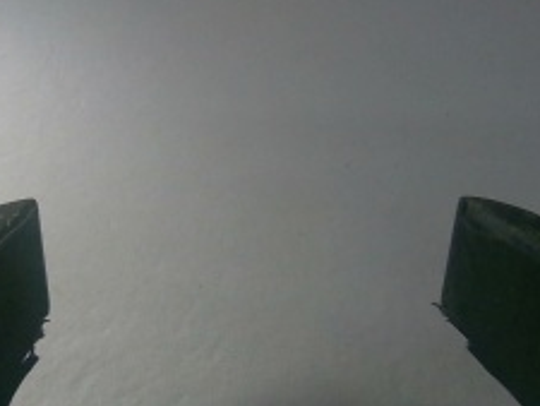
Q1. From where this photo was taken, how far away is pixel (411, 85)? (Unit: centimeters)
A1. 16.8cm.

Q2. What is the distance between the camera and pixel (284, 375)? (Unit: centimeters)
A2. 11.8cm.

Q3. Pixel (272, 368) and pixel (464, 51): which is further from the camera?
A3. Pixel (464, 51).

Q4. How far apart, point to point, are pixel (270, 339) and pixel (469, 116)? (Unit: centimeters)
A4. 9.0cm.

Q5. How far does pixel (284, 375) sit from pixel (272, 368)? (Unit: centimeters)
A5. 0.3cm.

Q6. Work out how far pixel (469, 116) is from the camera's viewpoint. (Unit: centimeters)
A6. 16.1cm.

